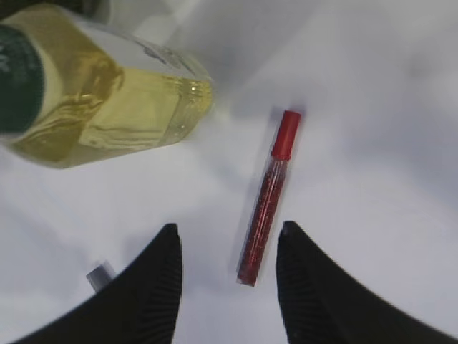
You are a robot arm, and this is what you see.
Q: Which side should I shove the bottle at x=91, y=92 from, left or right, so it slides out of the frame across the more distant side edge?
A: left
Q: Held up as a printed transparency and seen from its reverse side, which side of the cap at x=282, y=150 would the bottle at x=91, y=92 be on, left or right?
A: right
